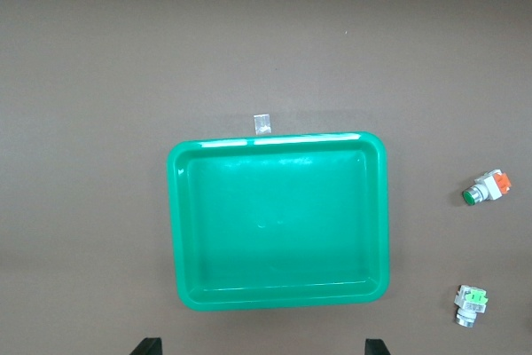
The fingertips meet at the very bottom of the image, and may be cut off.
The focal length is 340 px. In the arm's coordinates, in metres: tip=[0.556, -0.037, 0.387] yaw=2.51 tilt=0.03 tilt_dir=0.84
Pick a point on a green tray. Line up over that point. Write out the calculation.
Green tray: at (280, 216)
Where the gripper would land: (281, 226)
Error right in the picture ≈ 0.000 m
Error up in the picture ≈ 0.016 m
Picture right, in the arm's axes = (cos(yaw), sin(yaw)) = (cos(2.51), sin(2.51)) = (-0.807, 0.590)
Picture up, in the arm's axes = (-sin(yaw), cos(yaw)) = (-0.590, -0.807)
Move = error right × picture right + error up × picture up = 0.000 × (-0.807, 0.590) + 0.016 × (-0.590, -0.807) = (-0.009, -0.013) m
Target = tip + move = (0.556, -0.037) + (-0.009, -0.013) = (0.547, -0.050) m
Distance to move = √((-0.009)² + (-0.013)²) = 0.016 m
Lined up before moving (within 0.02 m)? 0.016 < 0.02, so yes
